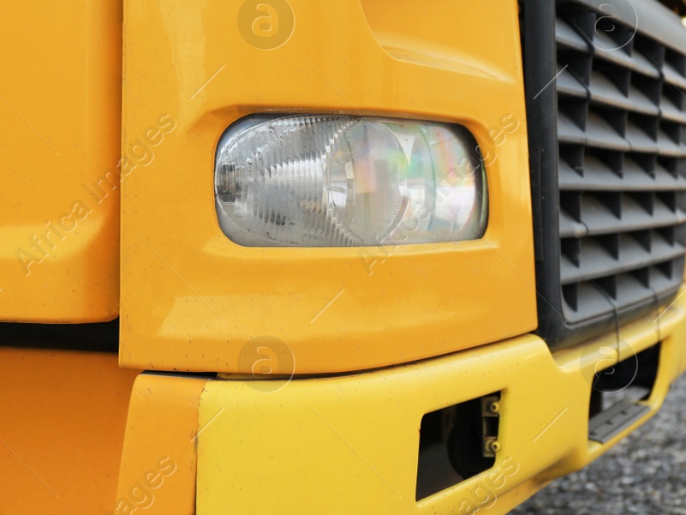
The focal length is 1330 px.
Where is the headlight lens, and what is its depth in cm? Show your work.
Pixel: (348, 183)
Edge pixels: (215, 181), (483, 186)
Size in the image = sqrt((483 - 215)^2 + (186 - 181)^2) = 268 px
Physical size: about 34.7 cm
Depth = focal length * physical size / size in the image = 1330 * 34.7 / 268 = 172.2 cm
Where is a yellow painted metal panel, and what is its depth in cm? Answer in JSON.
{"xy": [309, 35], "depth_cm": 165.5}
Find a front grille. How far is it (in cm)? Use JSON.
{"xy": [602, 138], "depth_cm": 223.3}
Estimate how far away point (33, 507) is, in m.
1.81
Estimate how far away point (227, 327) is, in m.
1.62
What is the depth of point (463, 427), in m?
1.94
